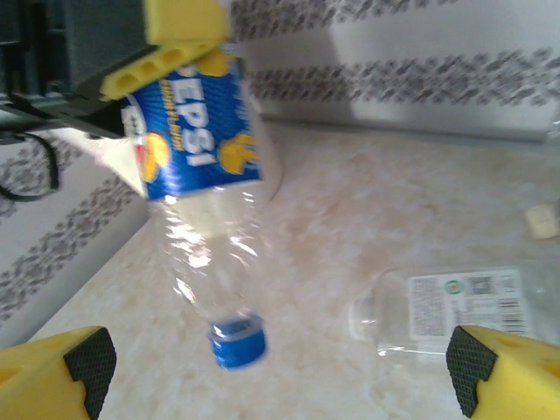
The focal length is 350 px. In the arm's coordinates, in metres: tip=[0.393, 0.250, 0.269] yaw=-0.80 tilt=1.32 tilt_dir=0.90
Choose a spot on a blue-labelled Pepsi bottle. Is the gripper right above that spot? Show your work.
Blue-labelled Pepsi bottle: at (197, 131)
Going straight down, the gripper lands: below the image
Gap right in the image ≈ -0.033 m
Gap up in the image ≈ 0.104 m
Image right, in the arm's axes = (cos(yaw), sin(yaw)) = (cos(-0.80), sin(-0.80)) = (0.697, -0.717)
Image up, in the arm's axes = (-sin(yaw), cos(yaw)) = (0.717, 0.697)
Move = gap right * image right + gap up * image up = -0.033 * (0.697, -0.717) + 0.104 * (0.717, 0.697) = (0.052, 0.096) m
New position = tip + move = (0.393, 0.250) + (0.052, 0.096) = (0.445, 0.346) m
Length of the move = sqrt(0.052^2 + 0.096^2) = 0.109 m
Lined up (within 0.02 m)? 0.109 >= 0.02, so no
